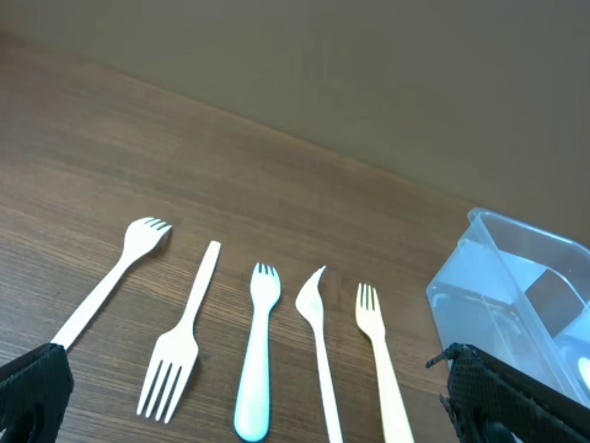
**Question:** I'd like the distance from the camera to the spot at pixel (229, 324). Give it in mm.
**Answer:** 299 millimetres.

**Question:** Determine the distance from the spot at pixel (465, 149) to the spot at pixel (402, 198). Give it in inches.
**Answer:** 5.2 inches.

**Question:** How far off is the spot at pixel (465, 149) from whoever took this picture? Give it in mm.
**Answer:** 617 millimetres.

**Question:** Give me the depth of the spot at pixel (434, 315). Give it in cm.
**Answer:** 39.9 centimetres.

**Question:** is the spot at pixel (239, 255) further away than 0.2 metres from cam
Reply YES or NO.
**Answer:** YES.

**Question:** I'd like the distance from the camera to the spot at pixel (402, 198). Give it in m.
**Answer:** 0.581 metres.

